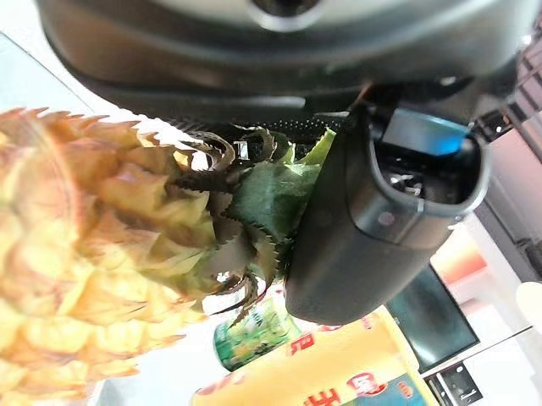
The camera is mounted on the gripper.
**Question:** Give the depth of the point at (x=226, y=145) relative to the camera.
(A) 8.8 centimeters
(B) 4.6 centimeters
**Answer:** A

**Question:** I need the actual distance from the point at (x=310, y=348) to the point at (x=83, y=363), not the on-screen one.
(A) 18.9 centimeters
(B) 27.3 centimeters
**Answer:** A

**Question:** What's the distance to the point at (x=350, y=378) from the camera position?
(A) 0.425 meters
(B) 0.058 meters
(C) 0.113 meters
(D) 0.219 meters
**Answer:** D

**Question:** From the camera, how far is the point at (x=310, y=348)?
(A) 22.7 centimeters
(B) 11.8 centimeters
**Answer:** A

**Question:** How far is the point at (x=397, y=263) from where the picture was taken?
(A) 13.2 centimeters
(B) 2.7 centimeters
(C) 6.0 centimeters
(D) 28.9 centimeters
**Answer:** C

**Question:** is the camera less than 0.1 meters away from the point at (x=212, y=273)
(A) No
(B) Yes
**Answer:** B

